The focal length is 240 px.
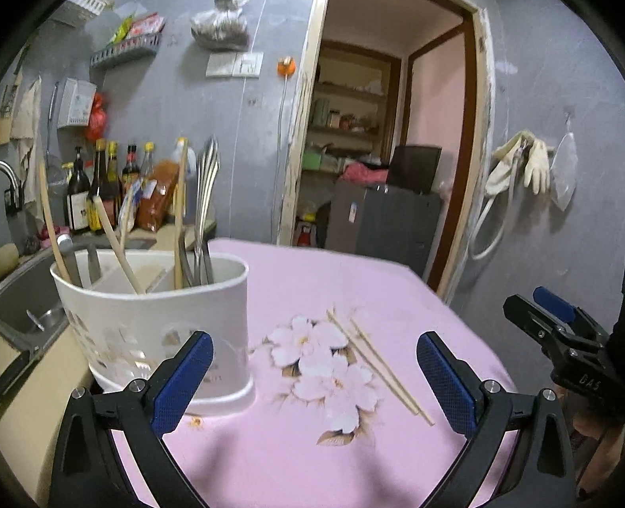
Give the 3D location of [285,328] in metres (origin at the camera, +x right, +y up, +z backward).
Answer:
(-0.034, -0.094, -0.295)

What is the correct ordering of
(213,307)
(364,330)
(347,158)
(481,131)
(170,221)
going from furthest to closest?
(347,158) > (481,131) > (170,221) > (364,330) > (213,307)

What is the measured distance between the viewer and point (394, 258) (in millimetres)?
1266

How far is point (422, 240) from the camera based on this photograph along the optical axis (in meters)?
1.259

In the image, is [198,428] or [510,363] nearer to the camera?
[198,428]

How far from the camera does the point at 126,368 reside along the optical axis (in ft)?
0.437

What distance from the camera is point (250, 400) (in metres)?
0.184

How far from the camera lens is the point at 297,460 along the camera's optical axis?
13.8cm

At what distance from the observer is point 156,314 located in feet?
0.397

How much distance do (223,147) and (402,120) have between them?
1619 millimetres

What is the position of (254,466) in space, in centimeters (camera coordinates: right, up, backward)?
(-4.4, -15.9, -12.7)

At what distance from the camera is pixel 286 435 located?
15.9 centimetres

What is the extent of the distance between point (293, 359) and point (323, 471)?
5.11 inches

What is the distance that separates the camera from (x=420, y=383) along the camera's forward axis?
0.228 metres

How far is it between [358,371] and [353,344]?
0.045m

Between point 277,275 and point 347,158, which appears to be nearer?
point 277,275

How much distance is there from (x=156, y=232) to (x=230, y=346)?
0.541 meters

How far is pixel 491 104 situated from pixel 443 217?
26.75 inches

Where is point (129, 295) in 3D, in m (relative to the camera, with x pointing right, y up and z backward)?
(-0.110, -0.024, -0.114)

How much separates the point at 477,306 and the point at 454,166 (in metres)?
0.724

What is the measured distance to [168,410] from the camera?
5.8 cm

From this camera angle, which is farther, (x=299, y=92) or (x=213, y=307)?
(x=299, y=92)

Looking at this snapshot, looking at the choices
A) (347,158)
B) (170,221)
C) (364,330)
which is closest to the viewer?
(364,330)
